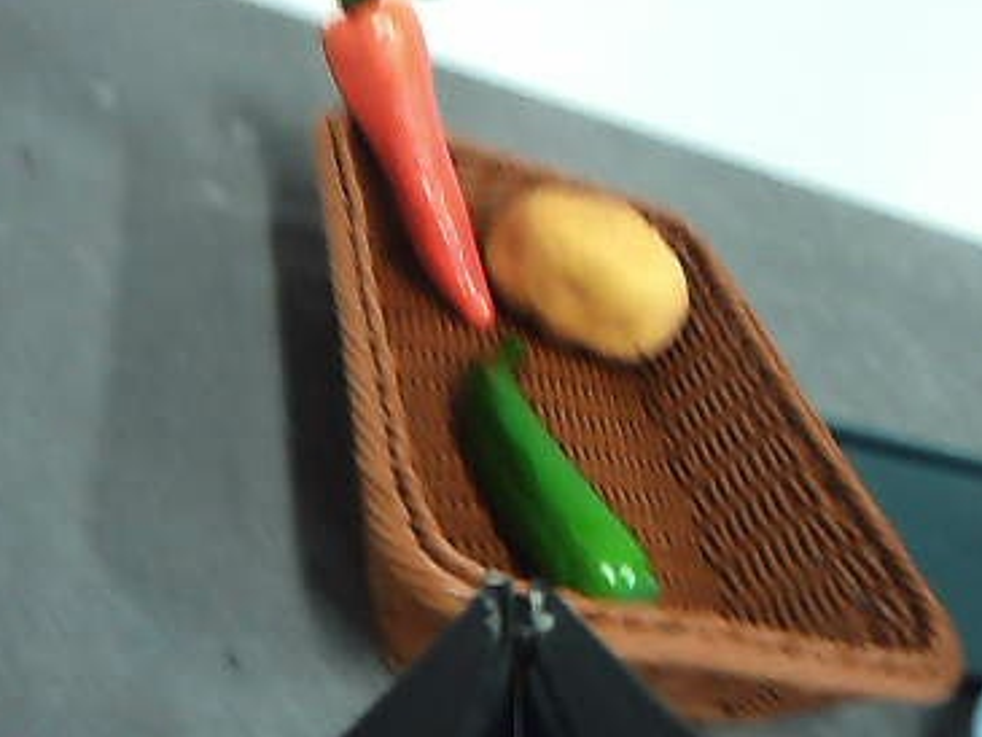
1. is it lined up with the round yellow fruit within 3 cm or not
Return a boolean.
False
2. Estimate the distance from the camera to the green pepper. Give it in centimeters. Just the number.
39.2
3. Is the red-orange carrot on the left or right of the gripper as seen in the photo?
left
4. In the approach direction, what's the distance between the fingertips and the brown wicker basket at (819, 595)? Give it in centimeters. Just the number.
24.8
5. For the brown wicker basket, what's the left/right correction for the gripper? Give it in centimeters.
10.2 right
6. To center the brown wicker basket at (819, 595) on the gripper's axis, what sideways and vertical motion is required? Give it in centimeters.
10.2 right, 14.4 down
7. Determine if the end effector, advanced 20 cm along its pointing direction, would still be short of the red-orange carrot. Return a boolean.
True
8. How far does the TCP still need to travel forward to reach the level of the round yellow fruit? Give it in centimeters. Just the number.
37.0
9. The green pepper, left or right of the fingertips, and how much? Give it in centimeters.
1.0 right
